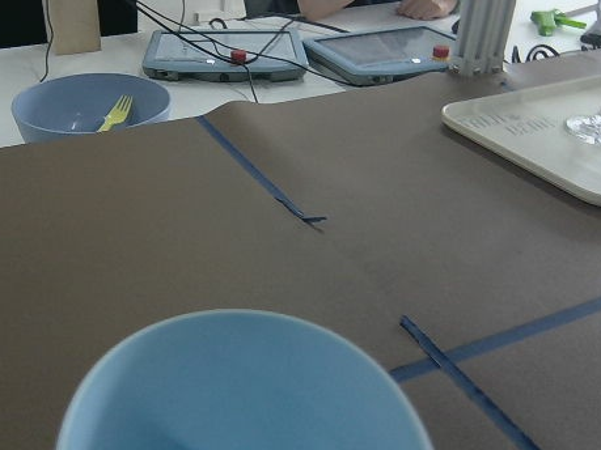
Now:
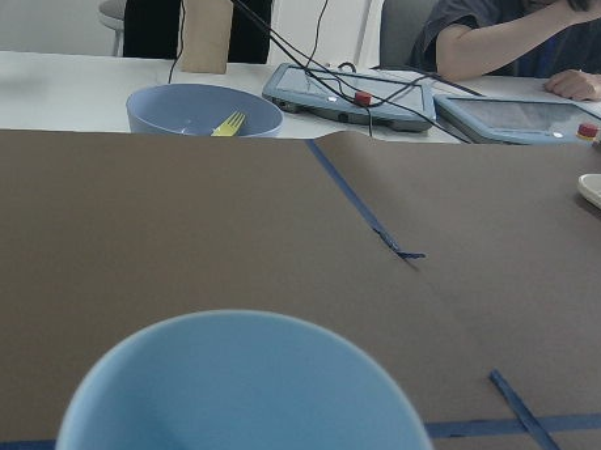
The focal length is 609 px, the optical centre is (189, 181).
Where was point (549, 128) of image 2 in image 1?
[408, 55]
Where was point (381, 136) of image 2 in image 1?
[264, 94]
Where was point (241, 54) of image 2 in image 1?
[112, 26]
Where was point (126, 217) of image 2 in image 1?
[43, 241]
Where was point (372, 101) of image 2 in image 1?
[248, 57]
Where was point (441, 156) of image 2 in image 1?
[322, 110]
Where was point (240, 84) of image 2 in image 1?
[118, 59]
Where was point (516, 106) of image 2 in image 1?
[376, 37]
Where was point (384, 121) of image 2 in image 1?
[262, 74]
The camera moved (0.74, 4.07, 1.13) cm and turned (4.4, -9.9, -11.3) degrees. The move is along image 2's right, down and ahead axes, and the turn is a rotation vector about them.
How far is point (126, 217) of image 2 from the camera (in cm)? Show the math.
In image 1: (43, 241)
Lens distortion: small
Without the rotation = (43, 241) rotated by (-4.4, 9.9, 11.3) degrees = (136, 267)
Shift in y = 267 - 217 = 50 px
Pixels from centre = 267 - 181 = 86 px
Depth = (focal length * move down - pixels from centre * move ahead) / shift = (609 * 4.07 - 86 * 1.13) / 50 = (2478.63 - 97.18) / 50 = 2381.45 / 50 = 47.6 cm
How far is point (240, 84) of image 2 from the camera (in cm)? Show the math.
In image 1: (118, 59)
Lens distortion: small
Without the rotation = (118, 59) rotated by (-4.4, 9.9, 11.3) degrees = (244, 106)
Shift in y = 106 - 84 = 22 px
Pixels from centre = 106 - 181 = -75 px
Depth = (focal length * move down - pixels from centre * move ahead) / shift = (609 * 4.07 - (-75) * 1.13) / 22 = (2478.63 - (-84.75)) / 22 = 2563.38 / 22 = 116.5 cm
